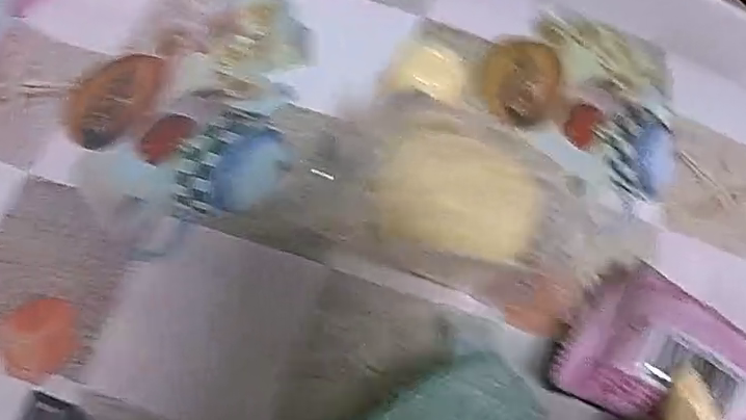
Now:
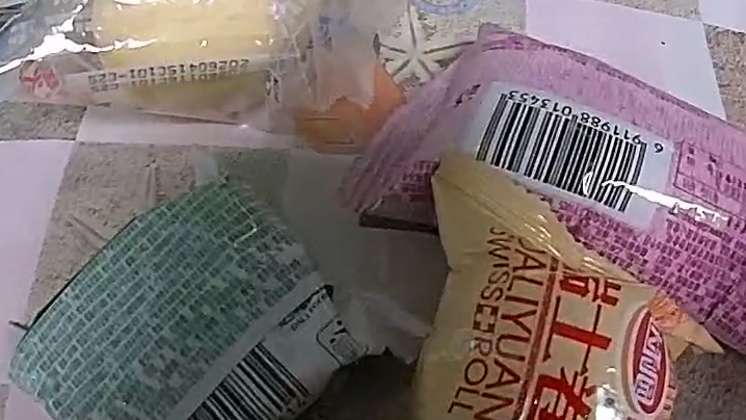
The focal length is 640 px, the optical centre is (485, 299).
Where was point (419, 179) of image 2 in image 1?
[611, 380]
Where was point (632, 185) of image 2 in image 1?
[731, 404]
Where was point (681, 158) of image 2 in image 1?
out of view
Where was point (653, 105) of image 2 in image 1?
out of view
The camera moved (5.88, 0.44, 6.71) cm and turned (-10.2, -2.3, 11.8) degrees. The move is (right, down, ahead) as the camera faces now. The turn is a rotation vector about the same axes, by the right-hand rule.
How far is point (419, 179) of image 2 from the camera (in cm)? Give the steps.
Same point in image 1: (611, 380)
Lens distortion: small
With the camera's turn undone = (611, 380) rotated by (10.2, 2.3, -11.8) degrees = (640, 236)
Disparity in x = 640 - 419 = 221 px
Pixels from centre = 640 - 485 = 155 px
Depth = (focal length × move right - pixels from centre × move ahead) / disparity = (640 × 5.88 - 155 × 6.71) / 221 = (3763.2 - 1040.05) / 221 = 2723.15 / 221 = 12.3 cm
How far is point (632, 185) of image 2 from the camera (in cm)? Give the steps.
Same point in image 1: (731, 404)
Lens distortion: too large to triangulate
Depth by eye ≈ 12.1 cm
